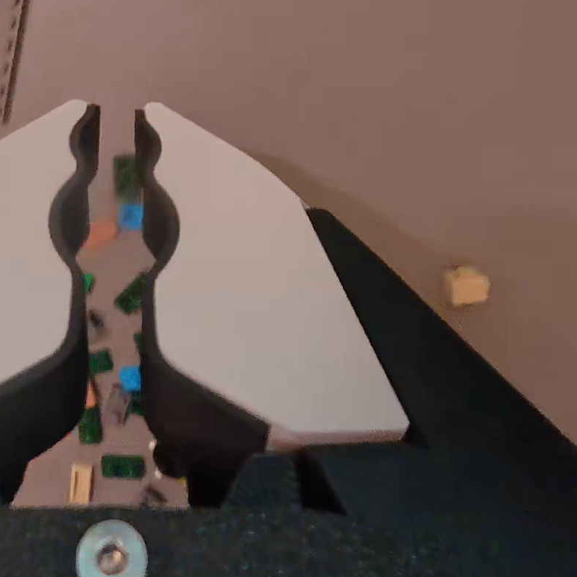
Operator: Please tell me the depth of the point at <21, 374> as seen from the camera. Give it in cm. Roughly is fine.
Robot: ~7 centimeters.
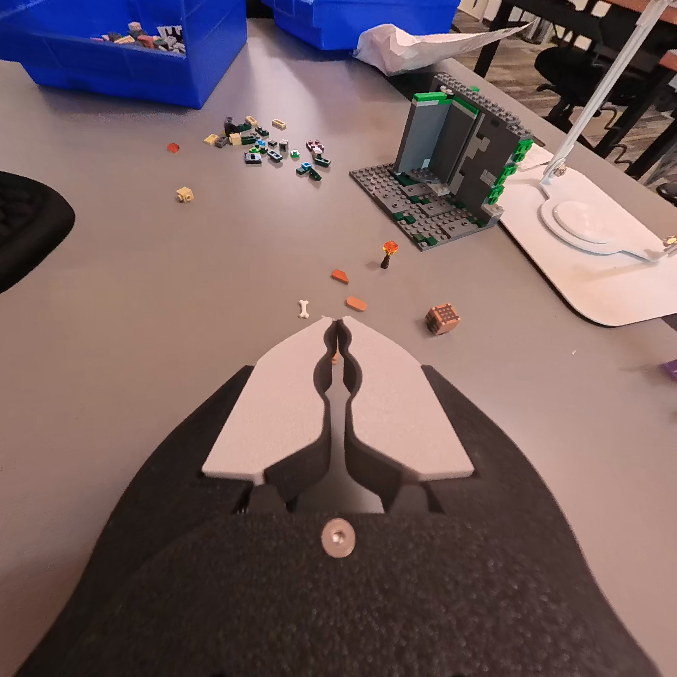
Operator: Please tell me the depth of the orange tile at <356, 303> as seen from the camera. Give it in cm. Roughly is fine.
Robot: ~21 centimeters.
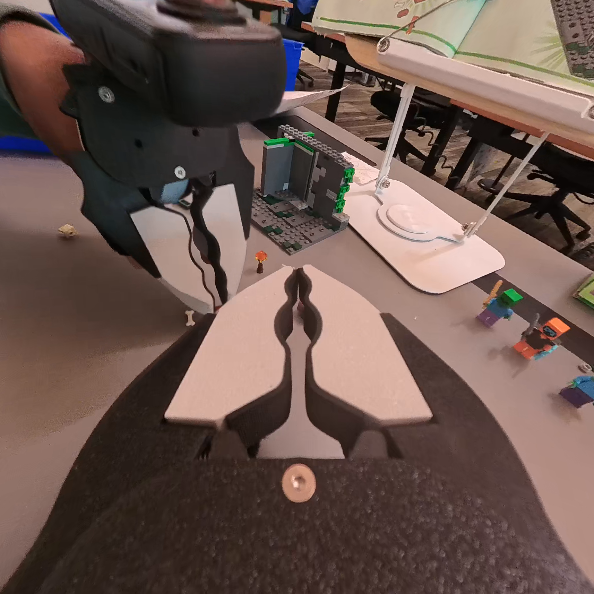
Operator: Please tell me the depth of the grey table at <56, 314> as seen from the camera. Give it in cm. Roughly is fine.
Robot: ~21 centimeters.
